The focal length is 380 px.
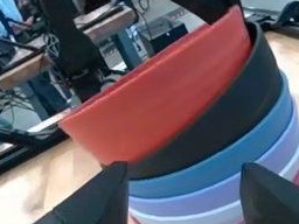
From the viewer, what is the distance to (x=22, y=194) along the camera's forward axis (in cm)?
61.9

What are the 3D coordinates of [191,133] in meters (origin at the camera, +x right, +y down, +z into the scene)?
(0.023, 0.012, 0.207)

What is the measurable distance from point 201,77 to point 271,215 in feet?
0.42

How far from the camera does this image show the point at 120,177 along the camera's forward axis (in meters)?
0.09

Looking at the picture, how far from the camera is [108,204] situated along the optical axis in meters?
0.07

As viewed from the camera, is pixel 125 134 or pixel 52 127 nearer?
pixel 125 134

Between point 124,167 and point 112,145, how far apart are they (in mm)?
116

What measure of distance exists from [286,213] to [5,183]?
696 millimetres

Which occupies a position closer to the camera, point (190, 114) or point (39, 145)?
point (190, 114)

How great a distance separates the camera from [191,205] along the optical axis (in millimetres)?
222

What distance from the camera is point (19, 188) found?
65.1 centimetres

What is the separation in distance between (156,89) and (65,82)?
514 mm

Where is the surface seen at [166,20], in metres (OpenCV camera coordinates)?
(0.120, -0.651, 2.670)

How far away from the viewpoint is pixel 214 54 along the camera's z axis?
20.9cm

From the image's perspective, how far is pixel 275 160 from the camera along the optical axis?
22.3 cm

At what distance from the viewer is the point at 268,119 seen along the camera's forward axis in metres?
0.22

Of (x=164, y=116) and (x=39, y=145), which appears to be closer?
(x=164, y=116)

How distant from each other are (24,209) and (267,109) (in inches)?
18.01

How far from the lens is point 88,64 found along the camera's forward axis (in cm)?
68.3

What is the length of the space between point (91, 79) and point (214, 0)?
0.45m

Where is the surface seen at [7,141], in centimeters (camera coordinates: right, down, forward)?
(-28.1, 5.9, 74.4)
